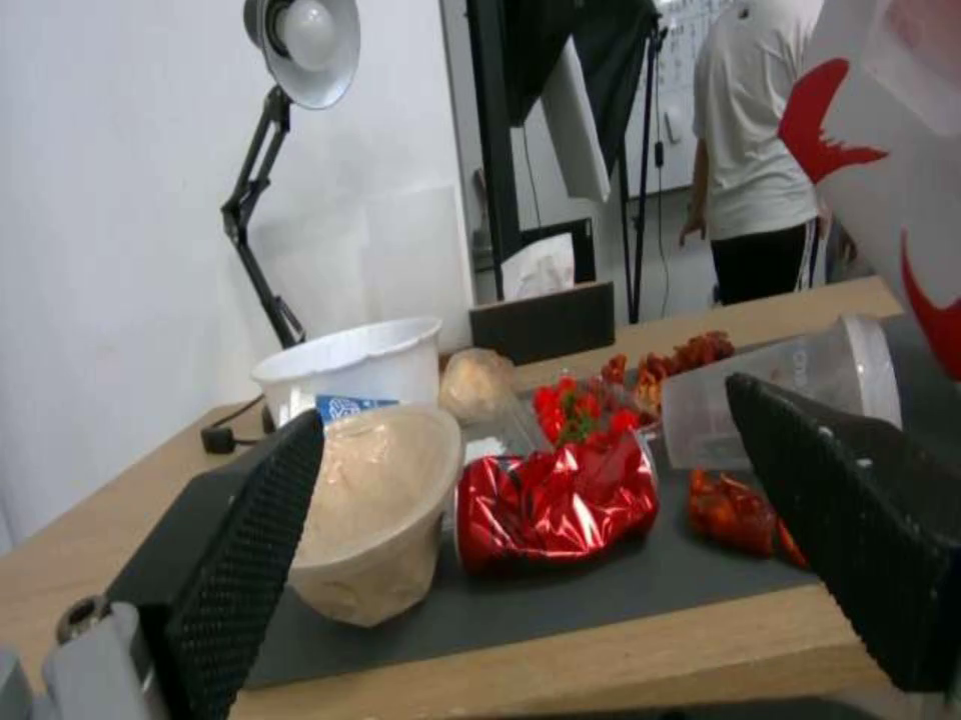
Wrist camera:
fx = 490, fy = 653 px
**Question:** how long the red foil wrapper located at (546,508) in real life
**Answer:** around 12.7 centimetres

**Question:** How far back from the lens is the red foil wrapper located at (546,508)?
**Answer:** Roughly 32.4 centimetres from the viewpoint.

